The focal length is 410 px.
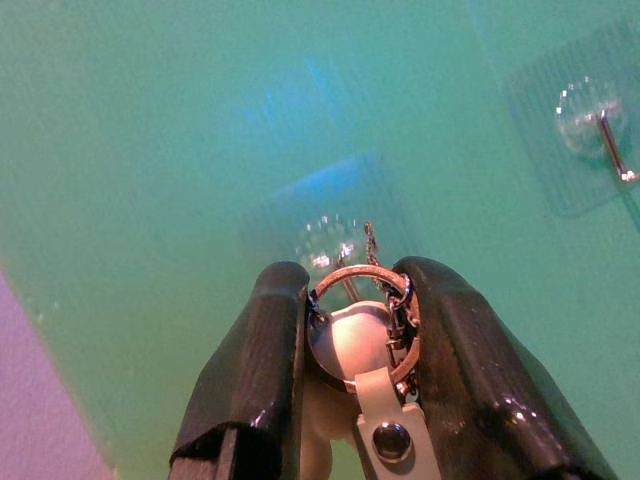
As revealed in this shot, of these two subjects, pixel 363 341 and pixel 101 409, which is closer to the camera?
pixel 363 341

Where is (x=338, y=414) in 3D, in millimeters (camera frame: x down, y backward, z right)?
(39, -90, 3)

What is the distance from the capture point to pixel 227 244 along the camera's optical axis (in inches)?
5.84

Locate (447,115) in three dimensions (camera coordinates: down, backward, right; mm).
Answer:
(-46, -150, 46)

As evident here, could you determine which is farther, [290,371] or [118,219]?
[118,219]

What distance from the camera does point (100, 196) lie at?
14.5 centimetres

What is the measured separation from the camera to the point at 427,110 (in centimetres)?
14.9

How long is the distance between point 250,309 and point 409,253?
90 millimetres

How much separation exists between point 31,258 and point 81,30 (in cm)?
8.2

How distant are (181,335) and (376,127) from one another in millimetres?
105

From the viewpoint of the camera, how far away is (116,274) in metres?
0.147

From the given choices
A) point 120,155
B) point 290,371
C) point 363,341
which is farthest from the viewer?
point 120,155

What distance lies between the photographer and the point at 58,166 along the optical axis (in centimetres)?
14.4

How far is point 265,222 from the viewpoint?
0.149 m

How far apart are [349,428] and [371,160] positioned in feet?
0.306

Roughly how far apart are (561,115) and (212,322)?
0.496ft

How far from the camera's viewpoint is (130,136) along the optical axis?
144 mm

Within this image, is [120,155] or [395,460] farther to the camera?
[120,155]

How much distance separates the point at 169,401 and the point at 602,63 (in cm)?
20.5

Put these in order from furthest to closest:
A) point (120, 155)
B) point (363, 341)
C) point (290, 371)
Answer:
point (120, 155), point (363, 341), point (290, 371)

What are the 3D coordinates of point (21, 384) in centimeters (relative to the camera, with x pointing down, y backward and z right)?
(5.4, -15.0, -11.1)

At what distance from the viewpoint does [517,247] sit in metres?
0.155

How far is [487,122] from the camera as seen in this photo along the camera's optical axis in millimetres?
151
